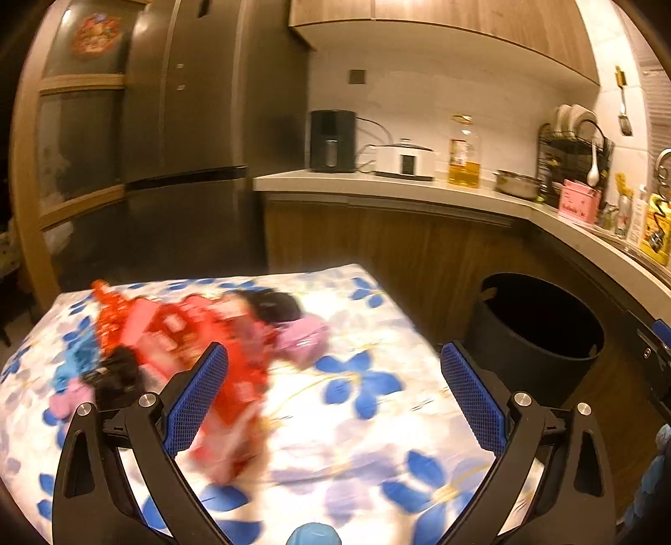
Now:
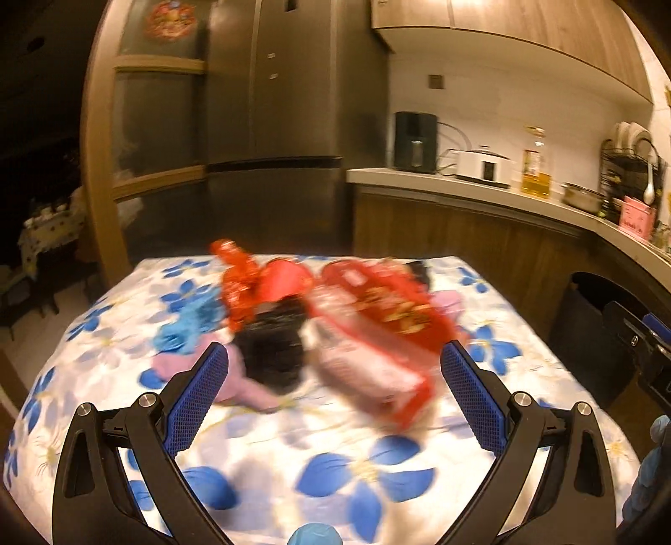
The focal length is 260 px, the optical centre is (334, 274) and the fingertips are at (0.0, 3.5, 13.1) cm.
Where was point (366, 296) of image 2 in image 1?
[184, 342]
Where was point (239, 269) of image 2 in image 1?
[112, 308]
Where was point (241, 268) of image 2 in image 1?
[113, 307]
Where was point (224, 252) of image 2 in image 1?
[101, 292]
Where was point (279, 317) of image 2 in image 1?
[112, 365]
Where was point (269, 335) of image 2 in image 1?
[106, 383]
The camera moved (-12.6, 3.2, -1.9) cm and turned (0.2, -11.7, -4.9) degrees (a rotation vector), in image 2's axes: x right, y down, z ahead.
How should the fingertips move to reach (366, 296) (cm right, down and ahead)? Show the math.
In image 1: (184, 342)
Lens distortion: too large to triangulate
Depth ≈ 23.8 cm
Right of the camera = (x - centre x) × depth / focal length = (366 - 334) × 23.8 / 260 = 2.9 cm
Down from the camera = (y - centre y) × depth / focal length = (296 - 274) × 23.8 / 260 = 2.0 cm
From the fingertips = (right, down, depth) - fingertips = (2.9, 2.0, 23.8) - (0.0, 3.5, 13.1) = (2.9, -1.5, 10.7) cm
Between the fingers? no
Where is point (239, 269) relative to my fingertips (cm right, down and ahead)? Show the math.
In image 1: (112, 308)
Lens distortion: too large to triangulate
Depth ≈ 34.0 cm
Right of the camera ≈ -13.0 cm
Down from the camera ≈ -0.6 cm
From the fingertips = (right, down, depth) - fingertips = (-13.0, -0.6, 34.0) - (0.0, 3.5, 13.1) = (-13.0, -4.1, 20.9) cm
Between the fingers? no
